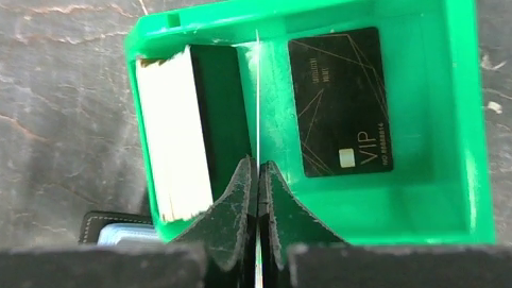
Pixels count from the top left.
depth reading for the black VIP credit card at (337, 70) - 9.5 inches.
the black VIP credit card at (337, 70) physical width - 2.0 inches.
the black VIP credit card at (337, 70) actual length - 3.2 inches.
